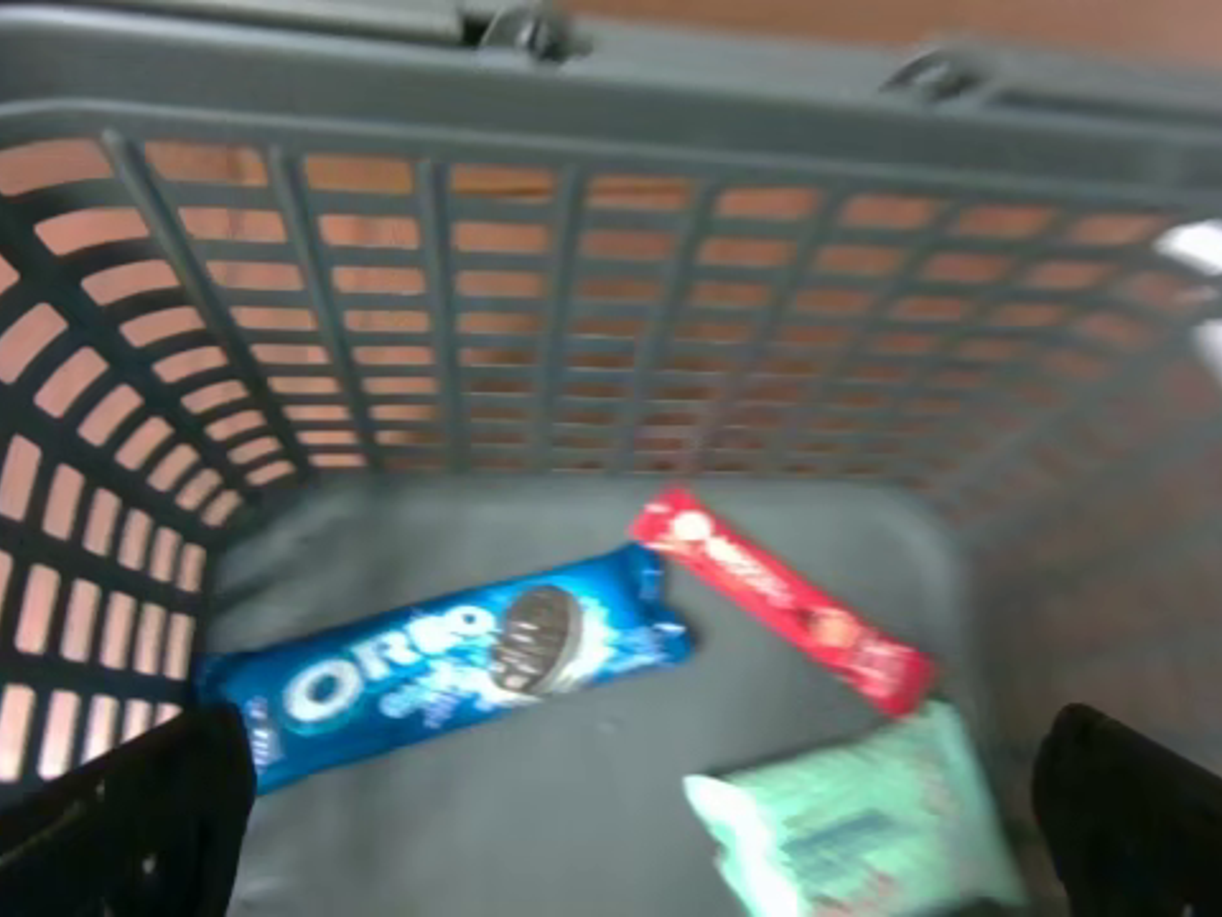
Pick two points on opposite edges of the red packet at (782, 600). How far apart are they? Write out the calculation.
Real span ≈ 16.0 cm
Edges: (647, 507), (922, 696)
Span in pixels = √((922 - 647)² + (696 - 507)²) = 334 px
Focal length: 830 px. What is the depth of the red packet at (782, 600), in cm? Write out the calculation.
Distance from the camera = focal length × real span / span in pixels = 830 × 16.0 / 334 = 39.8 cm
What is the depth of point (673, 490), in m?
0.41
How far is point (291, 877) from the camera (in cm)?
33.1
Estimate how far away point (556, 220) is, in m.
0.23
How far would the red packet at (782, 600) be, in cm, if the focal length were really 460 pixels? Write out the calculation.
Distance from the camera = focal length × real span / span in pixels = 460 × 16.0 / 334 = 22.0 cm
